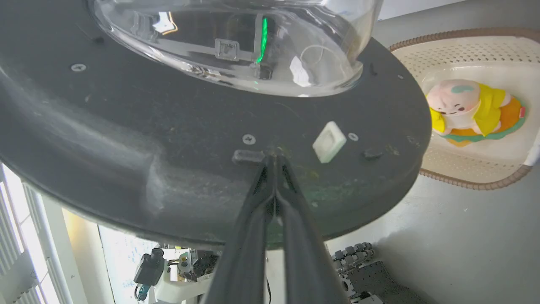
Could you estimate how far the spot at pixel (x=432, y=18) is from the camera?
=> The depth is 0.47 meters.
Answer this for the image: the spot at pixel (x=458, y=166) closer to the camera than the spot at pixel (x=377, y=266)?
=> yes
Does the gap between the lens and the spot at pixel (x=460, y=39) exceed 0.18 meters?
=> yes
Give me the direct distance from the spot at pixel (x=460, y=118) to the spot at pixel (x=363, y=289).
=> That's roughly 0.46 meters.
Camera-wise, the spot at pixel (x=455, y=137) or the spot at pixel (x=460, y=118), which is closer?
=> The spot at pixel (x=460, y=118).
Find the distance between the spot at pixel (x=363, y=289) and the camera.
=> It's roughly 0.52 meters from the lens.
